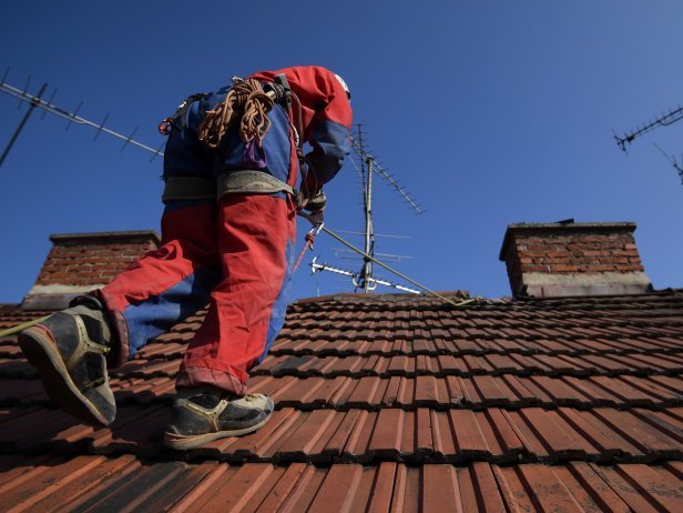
need distance the chimney cap at (561, 228) to the coiled rope at (238, 113)
(Unit: m)
Answer: 2.80
Given the work boot at (74, 360) and the person on roof at (209, 255), return the one farther from the camera.
Answer: person on roof
What's the camera's distance to the coiled rope at (238, 113)? (Unit: m)
Answer: 1.55
Please tell me the depth of the chimney cap at (561, 228) as seen from the camera. (Unit: m)
Answer: 3.60
